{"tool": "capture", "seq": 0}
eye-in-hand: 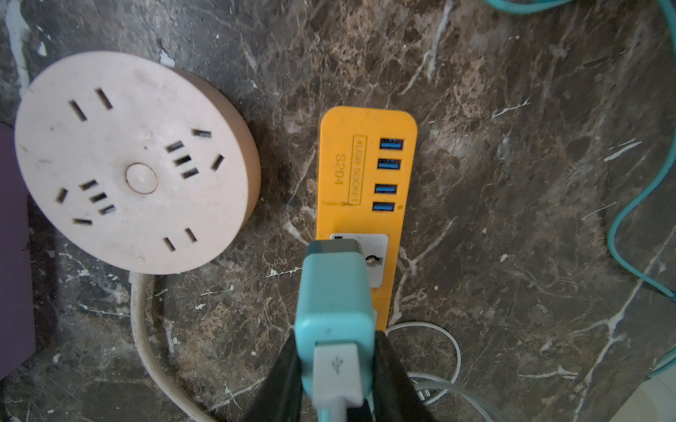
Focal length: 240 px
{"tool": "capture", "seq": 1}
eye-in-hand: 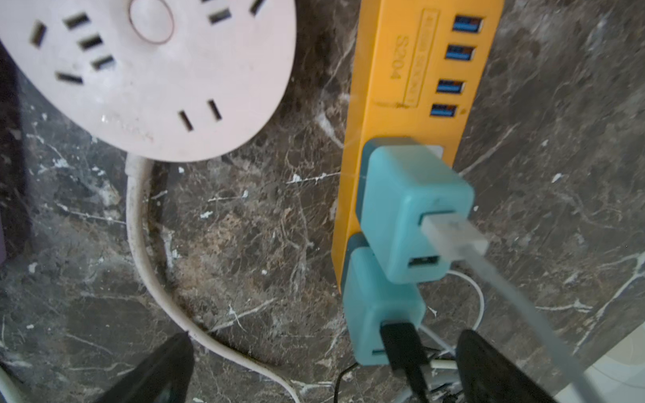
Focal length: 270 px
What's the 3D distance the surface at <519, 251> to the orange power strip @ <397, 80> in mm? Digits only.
184
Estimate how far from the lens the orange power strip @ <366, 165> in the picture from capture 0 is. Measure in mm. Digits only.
119
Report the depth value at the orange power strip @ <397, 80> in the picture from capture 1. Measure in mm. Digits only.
108
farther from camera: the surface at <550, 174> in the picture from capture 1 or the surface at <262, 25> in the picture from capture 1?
surface at <550, 174> in the picture from capture 1
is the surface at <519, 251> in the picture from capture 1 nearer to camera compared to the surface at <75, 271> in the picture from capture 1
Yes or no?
no
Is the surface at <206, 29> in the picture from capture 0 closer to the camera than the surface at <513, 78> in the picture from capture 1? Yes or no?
yes
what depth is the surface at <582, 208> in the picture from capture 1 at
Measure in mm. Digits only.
198
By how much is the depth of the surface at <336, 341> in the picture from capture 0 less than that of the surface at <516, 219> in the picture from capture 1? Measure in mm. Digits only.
122
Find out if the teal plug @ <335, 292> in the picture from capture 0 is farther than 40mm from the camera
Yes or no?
yes
